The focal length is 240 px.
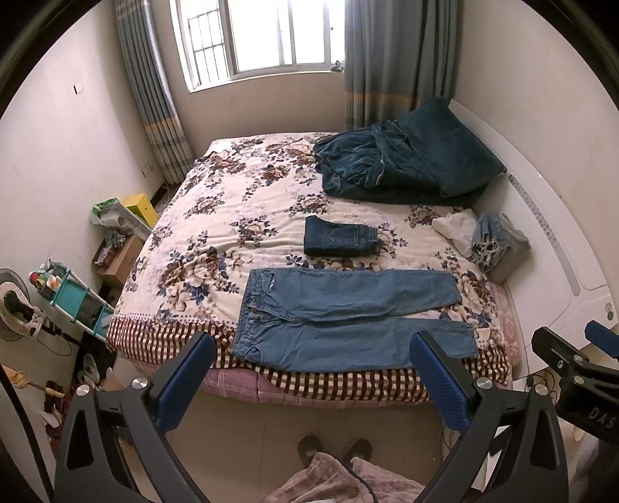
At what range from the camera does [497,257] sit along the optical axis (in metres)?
0.81

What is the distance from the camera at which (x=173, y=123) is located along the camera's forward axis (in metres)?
1.63

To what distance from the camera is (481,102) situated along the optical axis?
95.4cm

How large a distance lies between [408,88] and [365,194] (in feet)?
3.67

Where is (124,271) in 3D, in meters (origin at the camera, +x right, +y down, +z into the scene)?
(-1.399, 0.063, 1.375)

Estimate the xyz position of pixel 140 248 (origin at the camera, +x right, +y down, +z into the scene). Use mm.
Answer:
(-1376, -119, 1552)

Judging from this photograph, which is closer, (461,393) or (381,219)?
(461,393)

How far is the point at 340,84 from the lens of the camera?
1.48 meters

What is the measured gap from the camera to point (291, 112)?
1.70 meters

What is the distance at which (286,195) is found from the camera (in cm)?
119.6

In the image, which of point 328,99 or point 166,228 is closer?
point 166,228

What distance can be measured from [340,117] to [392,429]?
2.19 m

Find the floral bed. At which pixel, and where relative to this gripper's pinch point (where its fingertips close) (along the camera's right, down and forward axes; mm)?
[232,217], offset (-389, -263, 989)

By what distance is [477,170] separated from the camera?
35.84 inches

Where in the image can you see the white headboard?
[549, 240]

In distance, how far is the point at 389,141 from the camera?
3.866ft

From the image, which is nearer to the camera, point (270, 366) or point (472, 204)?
point (270, 366)

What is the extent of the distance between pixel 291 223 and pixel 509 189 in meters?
1.13

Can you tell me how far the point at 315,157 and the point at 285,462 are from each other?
1.72 meters
